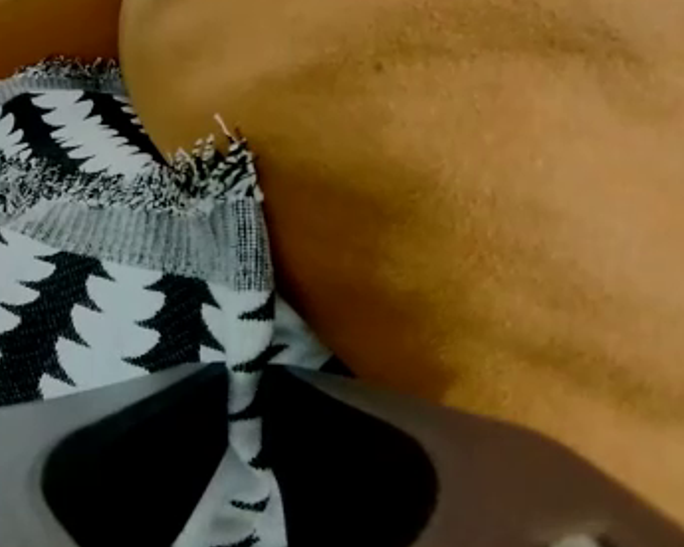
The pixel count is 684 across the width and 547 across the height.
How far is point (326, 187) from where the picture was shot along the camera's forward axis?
0.263 ft

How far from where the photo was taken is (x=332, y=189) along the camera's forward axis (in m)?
0.079

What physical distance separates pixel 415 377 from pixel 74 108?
28.4cm

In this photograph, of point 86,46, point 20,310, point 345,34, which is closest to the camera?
point 345,34

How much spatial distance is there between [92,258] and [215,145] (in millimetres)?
86

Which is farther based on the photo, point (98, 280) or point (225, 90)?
point (98, 280)

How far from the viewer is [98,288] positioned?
10.9 centimetres

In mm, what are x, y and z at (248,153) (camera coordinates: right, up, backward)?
(-33, 44, -101)

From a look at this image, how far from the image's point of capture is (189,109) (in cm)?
10.1

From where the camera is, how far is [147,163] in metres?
0.146

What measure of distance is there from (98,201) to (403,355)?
6.46 inches

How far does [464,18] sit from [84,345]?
16.8 cm

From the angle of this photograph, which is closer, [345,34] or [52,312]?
[345,34]

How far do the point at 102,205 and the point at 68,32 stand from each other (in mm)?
194

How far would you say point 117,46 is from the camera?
17.4 centimetres

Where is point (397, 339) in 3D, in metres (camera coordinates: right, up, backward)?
(0.015, -0.018, -0.086)

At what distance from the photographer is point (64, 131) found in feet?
0.468

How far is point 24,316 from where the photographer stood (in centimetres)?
8.5

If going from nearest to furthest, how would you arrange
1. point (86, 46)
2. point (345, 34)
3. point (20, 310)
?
point (345, 34) → point (20, 310) → point (86, 46)

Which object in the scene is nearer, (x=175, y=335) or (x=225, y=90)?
(x=225, y=90)

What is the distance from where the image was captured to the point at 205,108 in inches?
3.74

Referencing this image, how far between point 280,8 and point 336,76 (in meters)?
0.030

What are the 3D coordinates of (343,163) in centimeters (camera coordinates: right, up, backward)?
(0.1, 2.8, -7.5)
